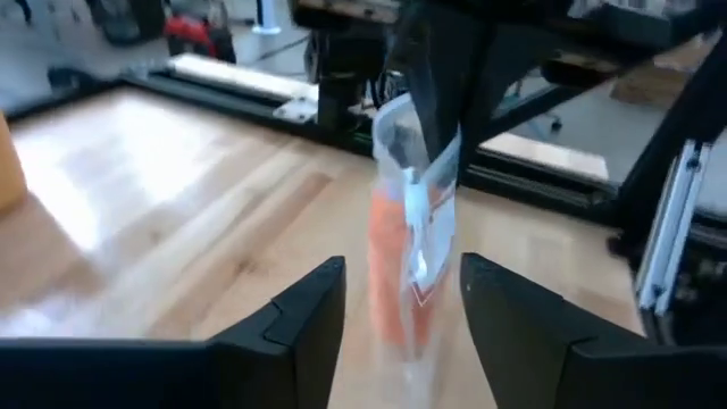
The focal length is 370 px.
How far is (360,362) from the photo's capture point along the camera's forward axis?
255mm

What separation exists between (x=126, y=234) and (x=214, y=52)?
2348mm

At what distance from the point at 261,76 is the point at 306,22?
1.579ft

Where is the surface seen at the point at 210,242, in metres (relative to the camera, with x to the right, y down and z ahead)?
(-0.141, 0.032, 0.333)

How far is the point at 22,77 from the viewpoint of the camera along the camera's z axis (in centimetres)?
242.1

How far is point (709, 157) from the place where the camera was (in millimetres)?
319

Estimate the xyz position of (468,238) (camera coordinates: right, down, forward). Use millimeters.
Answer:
(103, 31, 369)

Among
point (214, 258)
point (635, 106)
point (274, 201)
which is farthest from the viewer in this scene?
point (635, 106)

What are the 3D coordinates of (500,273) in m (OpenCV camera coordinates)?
(0.032, 0.016, 0.089)

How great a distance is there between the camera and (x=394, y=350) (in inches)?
10.42

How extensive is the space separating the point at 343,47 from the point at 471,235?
0.795ft

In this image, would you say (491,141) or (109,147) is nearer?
(109,147)

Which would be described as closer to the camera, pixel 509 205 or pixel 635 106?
pixel 509 205

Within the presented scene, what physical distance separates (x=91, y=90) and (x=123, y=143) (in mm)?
163

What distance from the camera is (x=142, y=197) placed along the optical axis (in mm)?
374

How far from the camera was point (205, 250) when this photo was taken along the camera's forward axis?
1.067 feet

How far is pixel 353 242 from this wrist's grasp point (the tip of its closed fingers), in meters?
0.241

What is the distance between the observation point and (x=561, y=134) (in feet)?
7.810

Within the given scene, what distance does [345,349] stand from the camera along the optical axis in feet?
0.861

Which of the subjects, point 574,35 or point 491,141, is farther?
point 491,141

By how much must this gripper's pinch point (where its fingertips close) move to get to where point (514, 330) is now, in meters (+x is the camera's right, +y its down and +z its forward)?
(0.020, 0.006, -0.036)

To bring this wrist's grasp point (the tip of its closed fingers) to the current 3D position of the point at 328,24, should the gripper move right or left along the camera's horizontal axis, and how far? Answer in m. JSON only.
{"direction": "left", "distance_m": 0.031}

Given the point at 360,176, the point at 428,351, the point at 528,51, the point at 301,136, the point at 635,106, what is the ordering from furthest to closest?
the point at 635,106
the point at 301,136
the point at 360,176
the point at 428,351
the point at 528,51

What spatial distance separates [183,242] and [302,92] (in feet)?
1.115

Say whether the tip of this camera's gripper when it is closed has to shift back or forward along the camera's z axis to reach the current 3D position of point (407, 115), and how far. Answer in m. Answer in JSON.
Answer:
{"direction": "forward", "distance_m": 0.070}

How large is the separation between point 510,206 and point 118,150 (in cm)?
46.7

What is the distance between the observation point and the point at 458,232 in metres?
0.375
